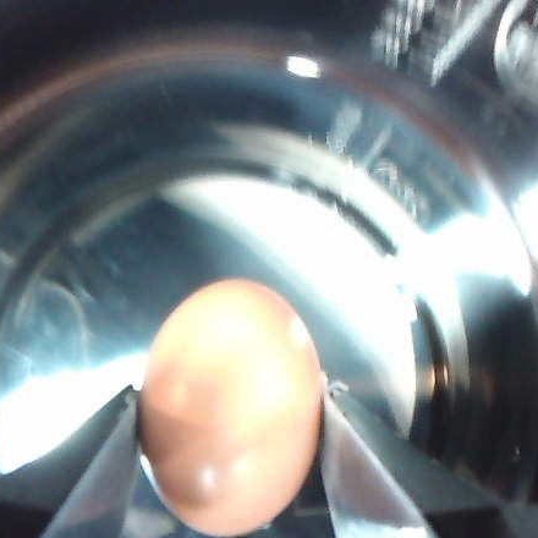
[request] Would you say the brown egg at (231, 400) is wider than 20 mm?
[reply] yes
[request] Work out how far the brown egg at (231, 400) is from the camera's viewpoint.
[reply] 11 cm
